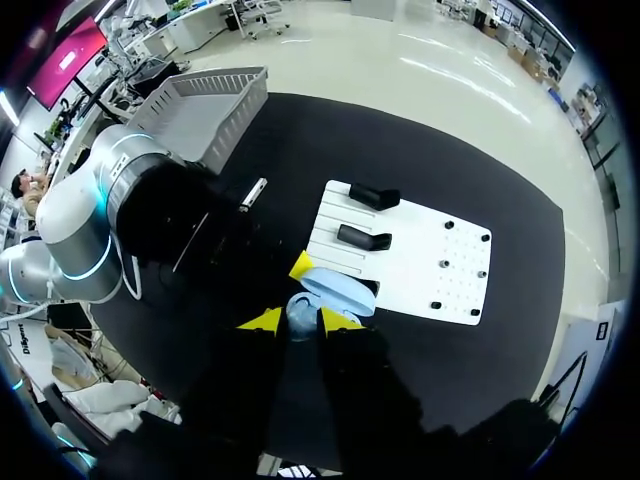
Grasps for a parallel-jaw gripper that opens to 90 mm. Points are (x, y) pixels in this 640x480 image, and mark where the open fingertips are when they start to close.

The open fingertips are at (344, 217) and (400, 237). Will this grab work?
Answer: No

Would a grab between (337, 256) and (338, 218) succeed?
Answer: Yes

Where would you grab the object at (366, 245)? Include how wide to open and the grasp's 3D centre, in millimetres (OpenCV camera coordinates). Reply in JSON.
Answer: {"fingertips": [[358, 256], [365, 227]], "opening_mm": 42, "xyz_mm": [71, 10, 275]}

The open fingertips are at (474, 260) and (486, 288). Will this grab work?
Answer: Yes

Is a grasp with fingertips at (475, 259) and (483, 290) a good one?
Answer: Yes

